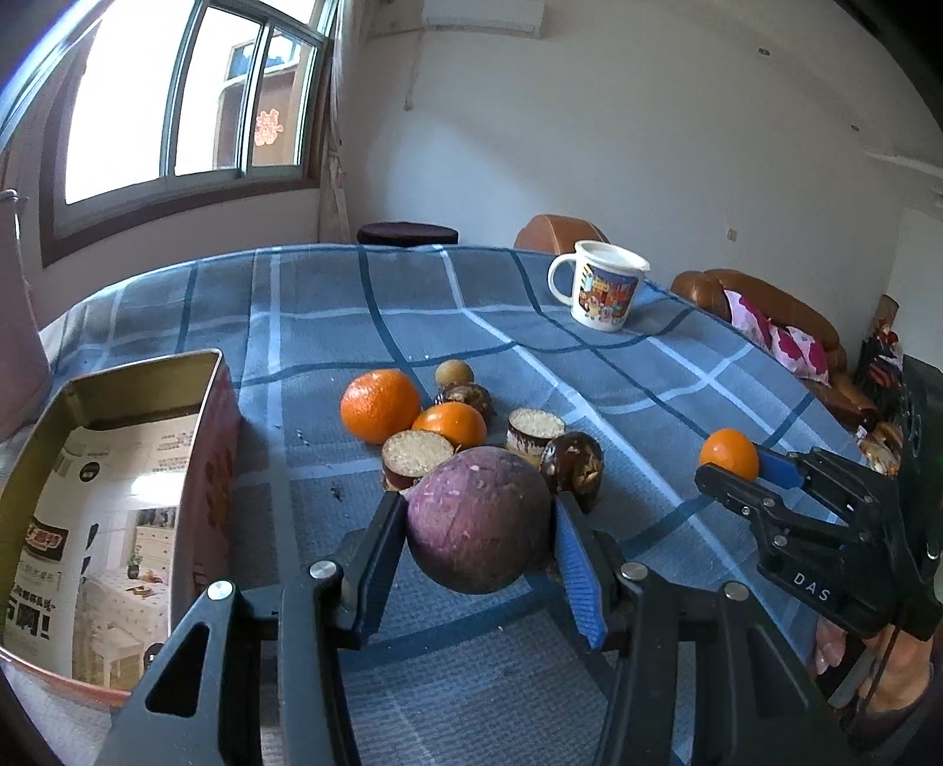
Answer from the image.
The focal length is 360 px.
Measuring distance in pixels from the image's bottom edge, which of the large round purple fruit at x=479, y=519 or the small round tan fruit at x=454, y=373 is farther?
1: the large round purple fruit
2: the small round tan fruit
2
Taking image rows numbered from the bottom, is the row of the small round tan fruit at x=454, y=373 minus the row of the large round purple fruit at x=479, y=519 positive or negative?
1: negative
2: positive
2
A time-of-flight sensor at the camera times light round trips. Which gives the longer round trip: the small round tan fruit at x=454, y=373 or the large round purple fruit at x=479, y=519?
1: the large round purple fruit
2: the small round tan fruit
2
